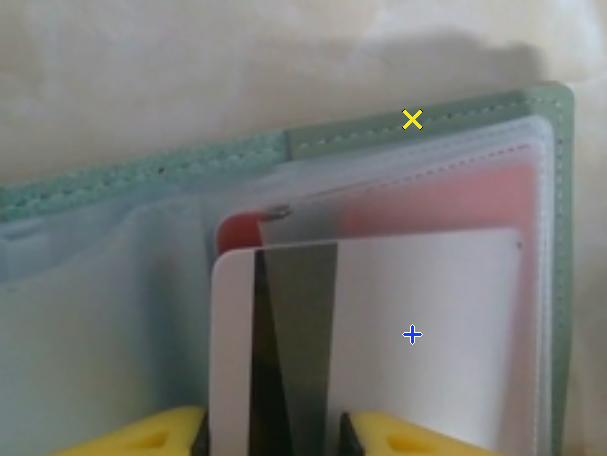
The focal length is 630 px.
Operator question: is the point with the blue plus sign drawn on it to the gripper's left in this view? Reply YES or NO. NO
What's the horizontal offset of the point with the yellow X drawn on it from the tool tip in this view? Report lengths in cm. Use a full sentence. To line the gripper up with the point with the yellow X drawn on it, it needs to move 2.4cm to the right.
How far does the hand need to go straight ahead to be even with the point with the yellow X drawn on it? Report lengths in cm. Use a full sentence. Moving straight along its axis, the tool tip reaches the level of the point with the yellow X drawn on it after 4.1cm.
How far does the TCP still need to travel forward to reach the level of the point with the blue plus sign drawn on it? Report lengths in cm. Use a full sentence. The remaining forward travel before the fingers are even with the point with the blue plus sign drawn on it is 0.9cm.
